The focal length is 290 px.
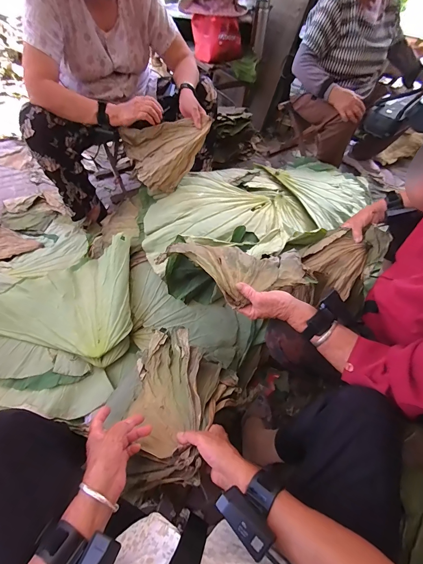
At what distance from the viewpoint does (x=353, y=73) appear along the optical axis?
1290 mm

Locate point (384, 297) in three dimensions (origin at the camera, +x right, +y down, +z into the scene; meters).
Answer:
(0.349, 0.031, 0.587)

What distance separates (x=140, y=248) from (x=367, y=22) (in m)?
1.327

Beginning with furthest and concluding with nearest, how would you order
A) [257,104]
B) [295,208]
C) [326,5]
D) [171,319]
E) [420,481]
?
1. [257,104]
2. [326,5]
3. [295,208]
4. [171,319]
5. [420,481]

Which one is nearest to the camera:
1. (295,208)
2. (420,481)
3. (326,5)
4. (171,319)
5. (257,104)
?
(420,481)

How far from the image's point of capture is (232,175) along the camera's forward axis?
107.3cm

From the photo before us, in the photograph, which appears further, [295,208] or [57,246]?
[57,246]

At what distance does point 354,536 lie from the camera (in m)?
0.315

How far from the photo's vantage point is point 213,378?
607 mm

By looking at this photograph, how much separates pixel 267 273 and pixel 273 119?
1.580 meters

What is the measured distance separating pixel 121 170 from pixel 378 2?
4.225 ft

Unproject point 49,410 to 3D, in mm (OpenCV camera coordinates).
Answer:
(-427, 337, 765)

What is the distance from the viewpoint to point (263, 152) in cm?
175.4

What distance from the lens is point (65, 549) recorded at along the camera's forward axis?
323 mm

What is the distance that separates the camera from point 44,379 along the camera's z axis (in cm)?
81.0

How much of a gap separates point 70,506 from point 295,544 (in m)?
0.272

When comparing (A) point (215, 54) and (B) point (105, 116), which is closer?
(B) point (105, 116)

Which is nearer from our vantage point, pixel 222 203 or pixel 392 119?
pixel 392 119

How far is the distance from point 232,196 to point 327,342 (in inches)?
23.94

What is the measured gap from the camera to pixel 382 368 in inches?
19.09

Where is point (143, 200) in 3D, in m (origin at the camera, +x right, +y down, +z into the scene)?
(-0.243, -0.294, 1.044)

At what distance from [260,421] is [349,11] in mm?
1538

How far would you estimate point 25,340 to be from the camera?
862 mm
